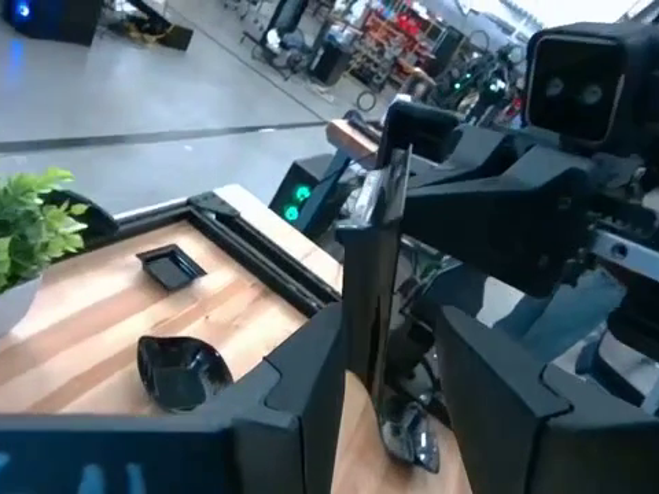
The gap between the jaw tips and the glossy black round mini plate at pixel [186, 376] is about 374 millimeters.
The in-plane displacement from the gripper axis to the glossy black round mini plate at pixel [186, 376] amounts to 177 millimeters left and 203 millimeters down.
